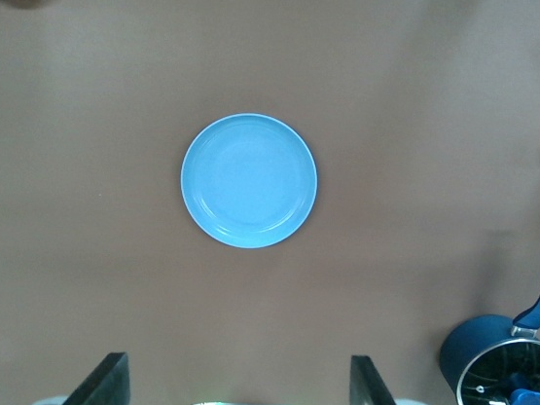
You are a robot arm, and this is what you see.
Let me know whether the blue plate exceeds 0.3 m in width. no
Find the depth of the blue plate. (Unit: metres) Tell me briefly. About 0.567 m from the camera.
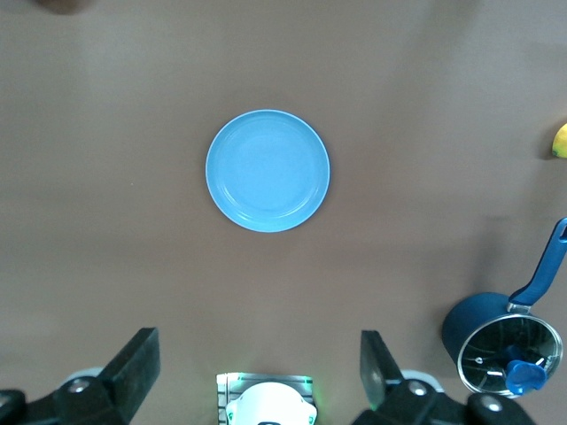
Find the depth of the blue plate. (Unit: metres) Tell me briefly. About 0.568 m from the camera.
